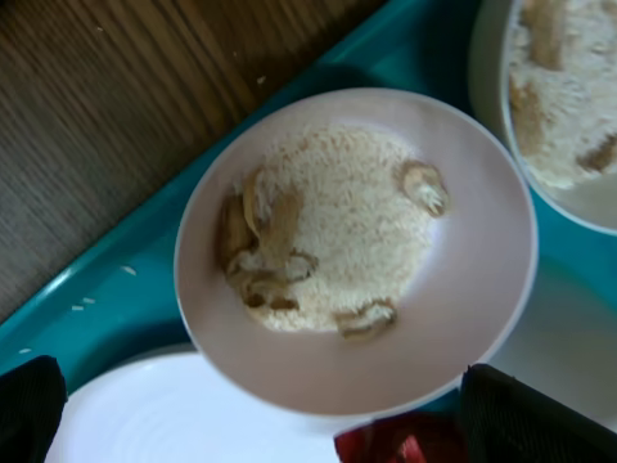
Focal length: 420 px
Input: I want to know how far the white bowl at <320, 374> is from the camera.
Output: 17.2cm
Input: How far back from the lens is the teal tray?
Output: 19.5cm
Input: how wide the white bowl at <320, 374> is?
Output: 11.9cm
